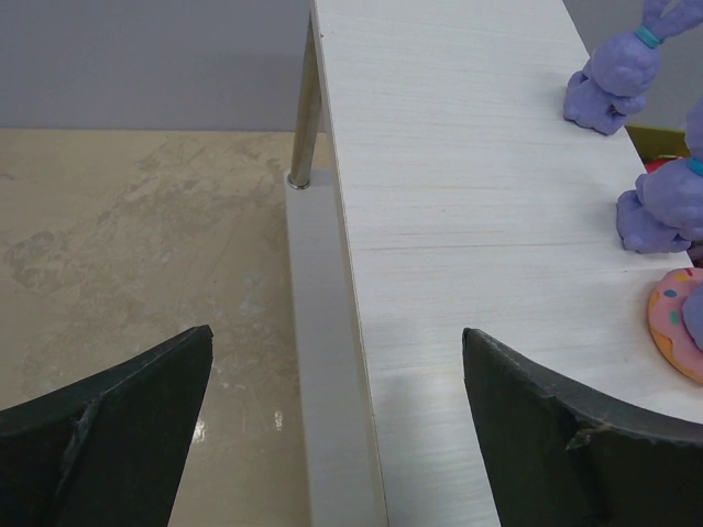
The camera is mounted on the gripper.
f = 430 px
Of point (462, 193) and point (212, 437), which sits deeper in the scene?
point (212, 437)
In terms of distance to the camera, which is greater: point (610, 379) or point (349, 440)?
point (349, 440)
Please verify whether the lens is less than 23 centimetres from point (106, 107). Yes or no?
No
Which is nearer in depth, point (419, 78) or point (250, 149)?
point (419, 78)
Tell me the distance between point (610, 379) and point (212, 437). I need it in centimetres.
40.3
Point (349, 440) and point (419, 78): distance? I need it in centimetres.
34.0
Next, the distance between point (250, 149) and point (106, 107). I need it in centimetres.
19.3
